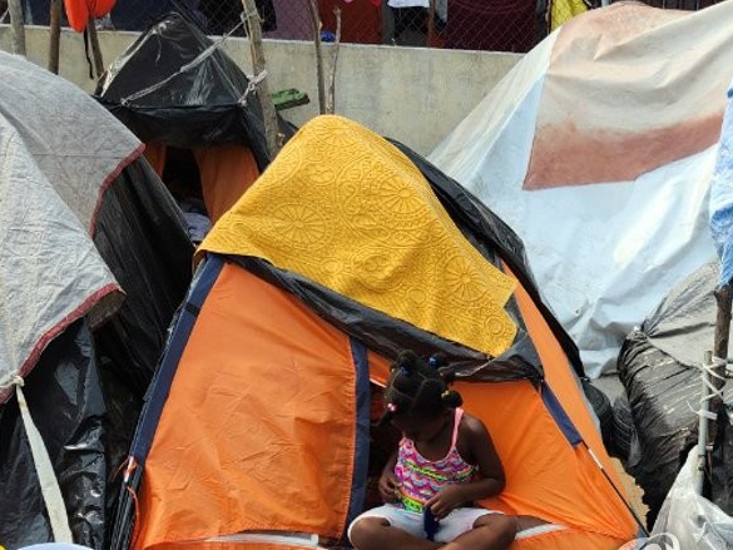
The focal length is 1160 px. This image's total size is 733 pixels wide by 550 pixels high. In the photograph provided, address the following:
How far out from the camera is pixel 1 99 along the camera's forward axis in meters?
4.70

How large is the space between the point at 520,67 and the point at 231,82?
1974 millimetres

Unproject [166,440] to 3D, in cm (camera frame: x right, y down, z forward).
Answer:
(-66, 54, 386)

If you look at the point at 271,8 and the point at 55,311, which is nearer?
the point at 55,311

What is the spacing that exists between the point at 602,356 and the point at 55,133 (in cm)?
310

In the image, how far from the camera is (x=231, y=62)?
6.81 metres

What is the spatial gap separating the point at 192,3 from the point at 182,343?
548 centimetres

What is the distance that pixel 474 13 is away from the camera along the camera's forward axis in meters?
8.89

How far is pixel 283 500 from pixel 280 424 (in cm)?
25

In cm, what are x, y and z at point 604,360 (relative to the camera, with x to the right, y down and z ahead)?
(129, 46, 625)

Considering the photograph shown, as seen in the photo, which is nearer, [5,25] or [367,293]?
[367,293]

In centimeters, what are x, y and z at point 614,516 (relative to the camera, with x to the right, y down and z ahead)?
(85, 83, 393)

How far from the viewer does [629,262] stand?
644cm

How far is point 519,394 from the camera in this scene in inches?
160

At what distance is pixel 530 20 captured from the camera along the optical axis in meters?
8.91

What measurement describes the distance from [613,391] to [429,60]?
3.26 metres

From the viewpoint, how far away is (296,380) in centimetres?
398

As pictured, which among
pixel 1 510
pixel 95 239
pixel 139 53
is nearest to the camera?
pixel 1 510

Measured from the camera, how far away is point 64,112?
4.98 metres

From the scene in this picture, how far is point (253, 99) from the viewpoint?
6.57 m

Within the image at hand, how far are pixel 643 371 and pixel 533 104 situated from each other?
2476mm

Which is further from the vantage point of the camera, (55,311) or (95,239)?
(95,239)

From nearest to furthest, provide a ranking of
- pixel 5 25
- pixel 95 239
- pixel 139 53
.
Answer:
pixel 95 239
pixel 139 53
pixel 5 25
